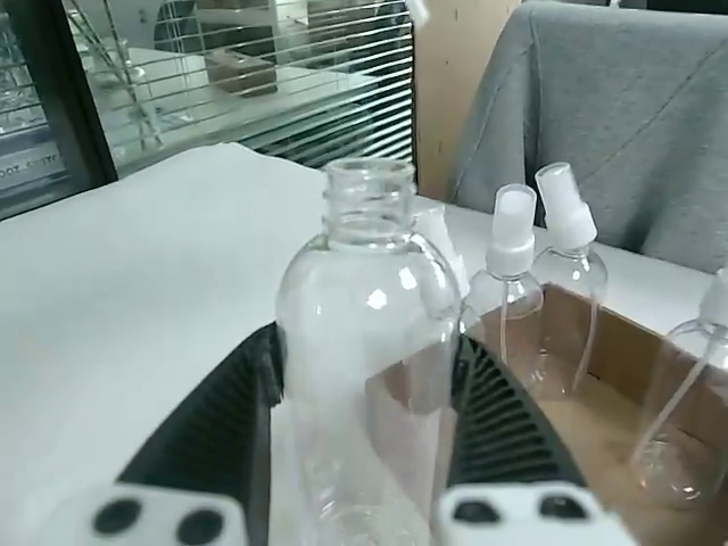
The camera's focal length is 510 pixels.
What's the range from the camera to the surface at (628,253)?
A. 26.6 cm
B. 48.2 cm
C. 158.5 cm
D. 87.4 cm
B
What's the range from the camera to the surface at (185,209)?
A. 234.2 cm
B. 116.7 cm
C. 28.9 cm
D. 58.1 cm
D
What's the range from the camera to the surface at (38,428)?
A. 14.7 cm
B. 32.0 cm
B
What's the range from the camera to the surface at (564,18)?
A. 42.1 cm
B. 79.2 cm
A
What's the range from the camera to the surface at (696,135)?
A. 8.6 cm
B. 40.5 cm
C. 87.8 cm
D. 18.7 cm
B
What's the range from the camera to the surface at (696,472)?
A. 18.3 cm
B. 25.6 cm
B
